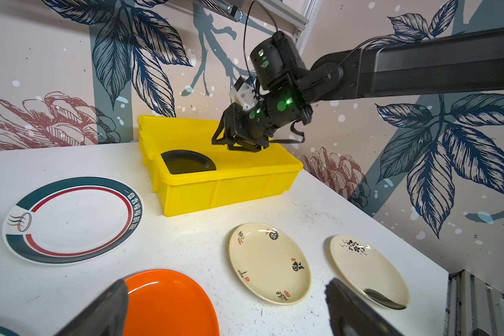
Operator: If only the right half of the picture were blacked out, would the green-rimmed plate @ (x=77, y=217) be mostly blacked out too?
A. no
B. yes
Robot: A
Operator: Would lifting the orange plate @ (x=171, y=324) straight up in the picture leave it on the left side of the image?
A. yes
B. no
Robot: A
